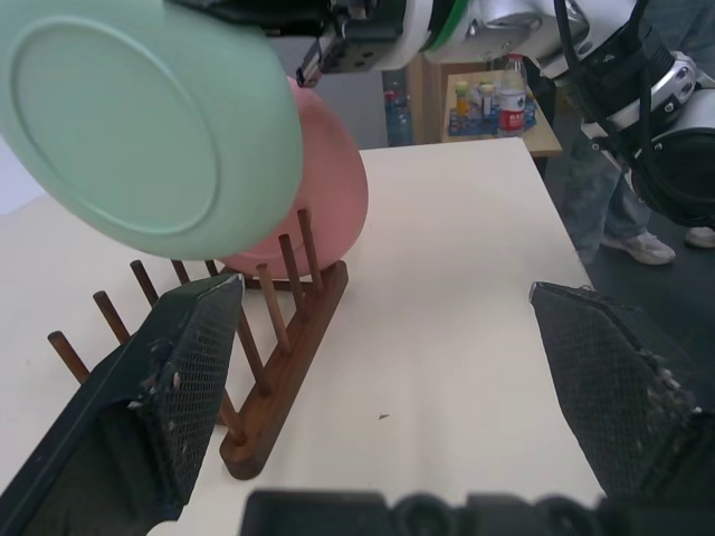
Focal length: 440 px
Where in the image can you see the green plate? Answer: (150,123)
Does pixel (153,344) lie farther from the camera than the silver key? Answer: I don't see a silver key.
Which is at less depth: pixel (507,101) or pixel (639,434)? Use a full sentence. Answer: Weighing pixel (507,101) against pixel (639,434) for camera distance, the nearer is pixel (639,434).
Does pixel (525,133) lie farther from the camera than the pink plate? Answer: Yes.
